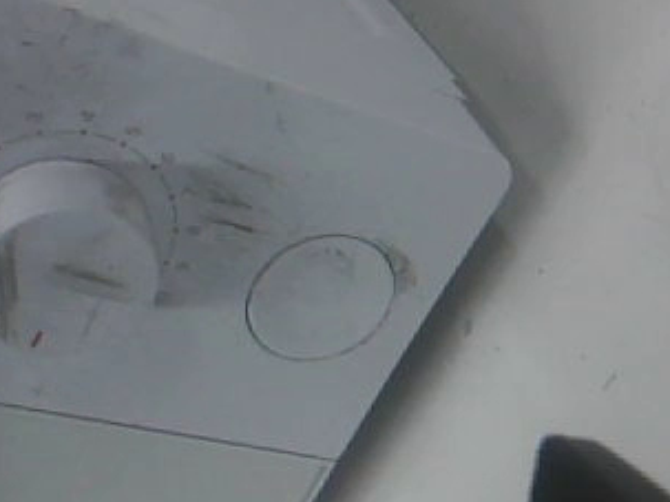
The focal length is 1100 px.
the round button at column 319, row 299 depth ... 10 inches
